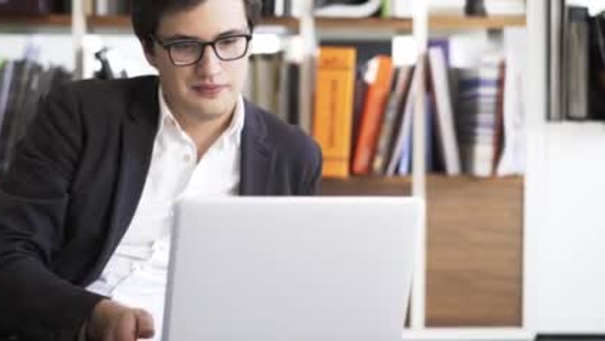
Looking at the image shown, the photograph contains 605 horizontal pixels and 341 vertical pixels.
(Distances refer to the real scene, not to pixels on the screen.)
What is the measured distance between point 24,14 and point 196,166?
1.35 meters

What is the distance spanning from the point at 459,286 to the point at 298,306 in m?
1.72

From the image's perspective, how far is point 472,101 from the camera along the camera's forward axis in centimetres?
264

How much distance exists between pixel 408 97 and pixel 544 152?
0.42 meters

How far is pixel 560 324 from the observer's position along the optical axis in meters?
2.73

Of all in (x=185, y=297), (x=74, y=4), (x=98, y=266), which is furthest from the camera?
(x=74, y=4)

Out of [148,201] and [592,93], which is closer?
[148,201]

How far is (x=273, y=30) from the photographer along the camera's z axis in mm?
2874

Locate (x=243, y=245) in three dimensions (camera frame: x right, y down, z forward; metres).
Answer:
(-0.06, 0.08, 1.02)

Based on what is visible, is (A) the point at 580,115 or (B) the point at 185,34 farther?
(A) the point at 580,115

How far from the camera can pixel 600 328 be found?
2.73 metres

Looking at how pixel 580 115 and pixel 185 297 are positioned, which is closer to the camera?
pixel 185 297

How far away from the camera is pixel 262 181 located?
1.40 metres

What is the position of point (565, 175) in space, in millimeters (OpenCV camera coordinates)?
(729, 14, 2731)

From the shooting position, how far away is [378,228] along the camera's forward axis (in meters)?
1.06

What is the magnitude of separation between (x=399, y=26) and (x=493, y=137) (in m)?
0.40

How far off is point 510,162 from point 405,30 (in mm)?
472

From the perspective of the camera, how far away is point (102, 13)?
8.58 ft

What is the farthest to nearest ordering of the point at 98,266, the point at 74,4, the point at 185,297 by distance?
the point at 74,4
the point at 98,266
the point at 185,297

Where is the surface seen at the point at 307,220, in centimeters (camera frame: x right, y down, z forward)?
(1, 5, 102)

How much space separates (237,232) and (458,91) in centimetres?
179

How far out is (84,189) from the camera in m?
1.34

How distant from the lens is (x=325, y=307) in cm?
108
